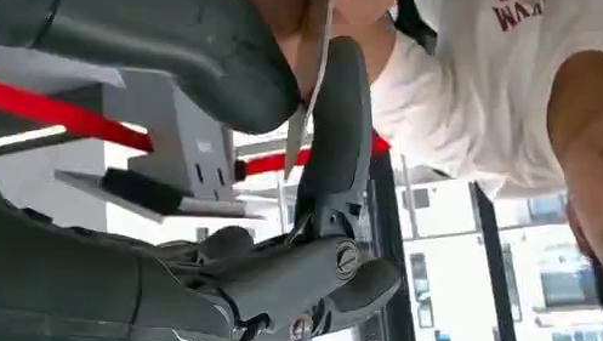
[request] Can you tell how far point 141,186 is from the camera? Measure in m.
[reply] 1.112
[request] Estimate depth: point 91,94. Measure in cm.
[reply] 297.9
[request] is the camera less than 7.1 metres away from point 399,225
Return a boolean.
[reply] True
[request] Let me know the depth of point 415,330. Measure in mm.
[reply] 2934
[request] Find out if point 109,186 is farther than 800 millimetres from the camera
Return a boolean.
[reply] True
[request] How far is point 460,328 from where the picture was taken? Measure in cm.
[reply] 288.7
